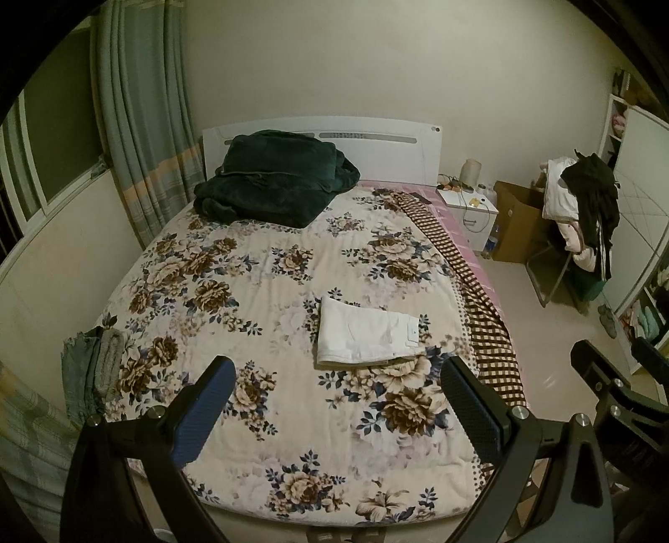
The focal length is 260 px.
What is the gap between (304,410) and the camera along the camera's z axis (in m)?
0.640

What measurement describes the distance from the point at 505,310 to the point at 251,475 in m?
1.802

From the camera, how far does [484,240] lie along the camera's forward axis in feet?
5.852

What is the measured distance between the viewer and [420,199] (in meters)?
1.538

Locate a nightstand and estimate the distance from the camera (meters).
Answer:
(468, 214), 1.618 meters

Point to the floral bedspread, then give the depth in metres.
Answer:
(259, 292), 0.937 metres

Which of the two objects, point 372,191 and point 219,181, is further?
point 372,191

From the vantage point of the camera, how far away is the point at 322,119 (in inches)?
58.83

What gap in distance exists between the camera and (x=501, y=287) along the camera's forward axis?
5.617 feet

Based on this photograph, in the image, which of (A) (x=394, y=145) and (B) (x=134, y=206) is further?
(A) (x=394, y=145)

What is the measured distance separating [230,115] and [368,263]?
1.524 metres

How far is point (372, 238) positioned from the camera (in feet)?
3.923

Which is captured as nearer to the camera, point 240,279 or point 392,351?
point 392,351

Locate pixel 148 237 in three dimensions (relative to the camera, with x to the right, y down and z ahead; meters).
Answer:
(-1.191, -0.300, 1.258)

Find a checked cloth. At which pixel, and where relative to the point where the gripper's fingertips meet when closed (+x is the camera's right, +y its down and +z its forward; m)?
(481, 301), offset (0.550, 0.025, 0.752)

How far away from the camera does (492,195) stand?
1.725 meters

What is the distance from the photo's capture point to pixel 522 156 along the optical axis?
154.1cm

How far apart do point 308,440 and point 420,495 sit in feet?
1.095

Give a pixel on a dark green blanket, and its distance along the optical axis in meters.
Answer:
(271, 184), 1.272 meters

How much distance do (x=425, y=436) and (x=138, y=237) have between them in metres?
1.768

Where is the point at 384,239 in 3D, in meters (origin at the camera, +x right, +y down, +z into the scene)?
(0.216, -0.217, 1.188)
